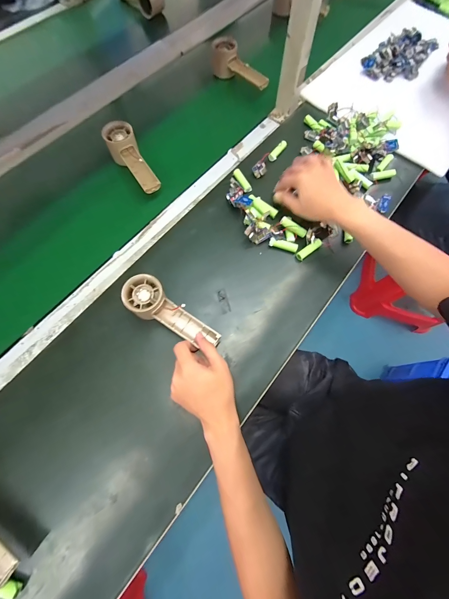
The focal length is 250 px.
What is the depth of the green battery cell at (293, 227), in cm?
43.9
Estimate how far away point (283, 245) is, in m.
0.44
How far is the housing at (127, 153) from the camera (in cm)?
48.2
